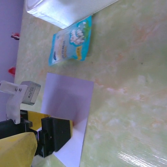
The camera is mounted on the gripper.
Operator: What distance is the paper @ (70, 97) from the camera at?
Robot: roughly 312 mm
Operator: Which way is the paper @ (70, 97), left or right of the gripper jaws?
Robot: left
